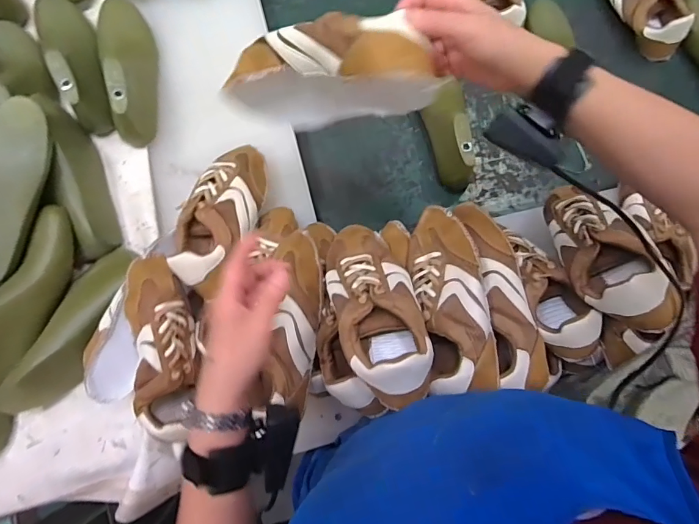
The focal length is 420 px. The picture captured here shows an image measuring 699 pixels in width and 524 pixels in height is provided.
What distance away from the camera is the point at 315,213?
660mm

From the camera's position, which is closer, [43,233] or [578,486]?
[578,486]

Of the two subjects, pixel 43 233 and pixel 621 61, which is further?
pixel 621 61

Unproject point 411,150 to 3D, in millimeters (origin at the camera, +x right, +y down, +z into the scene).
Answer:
(104, -188, 707)

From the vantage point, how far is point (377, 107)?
1.383 ft

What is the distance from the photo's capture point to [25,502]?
54.9 centimetres

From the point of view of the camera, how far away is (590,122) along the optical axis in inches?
12.88

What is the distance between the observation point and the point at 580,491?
0.732ft

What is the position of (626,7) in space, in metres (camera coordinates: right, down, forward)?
(0.491, -0.451, 0.738)

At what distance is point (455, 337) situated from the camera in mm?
448

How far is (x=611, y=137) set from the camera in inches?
12.73

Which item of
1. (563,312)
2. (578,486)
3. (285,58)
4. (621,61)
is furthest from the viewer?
(621,61)

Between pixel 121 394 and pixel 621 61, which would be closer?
pixel 121 394

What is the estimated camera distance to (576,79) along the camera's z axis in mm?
330

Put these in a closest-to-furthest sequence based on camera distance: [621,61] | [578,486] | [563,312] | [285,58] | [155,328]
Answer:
[578,486] → [285,58] → [155,328] → [563,312] → [621,61]

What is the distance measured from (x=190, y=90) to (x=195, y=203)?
24.8 cm

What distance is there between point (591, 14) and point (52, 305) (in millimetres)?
1003

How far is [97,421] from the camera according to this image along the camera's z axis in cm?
55.5

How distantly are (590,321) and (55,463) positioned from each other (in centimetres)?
68.8

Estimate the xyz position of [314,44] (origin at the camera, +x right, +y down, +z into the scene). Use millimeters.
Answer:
(-31, -194, 373)

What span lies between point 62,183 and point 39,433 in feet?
1.108

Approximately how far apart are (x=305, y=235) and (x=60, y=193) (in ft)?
1.107

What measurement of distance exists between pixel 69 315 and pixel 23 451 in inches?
7.16
